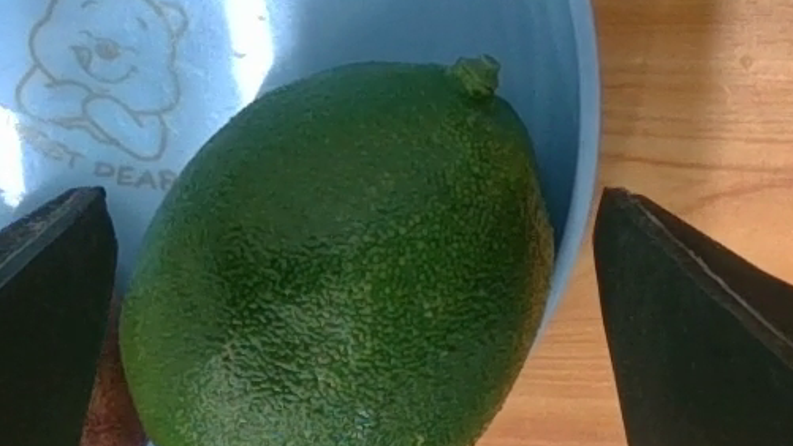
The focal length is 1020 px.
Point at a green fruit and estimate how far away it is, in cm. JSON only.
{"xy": [342, 290], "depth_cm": 14.4}
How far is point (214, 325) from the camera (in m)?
0.15
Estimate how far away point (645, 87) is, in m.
0.19
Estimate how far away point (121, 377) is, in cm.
19.0
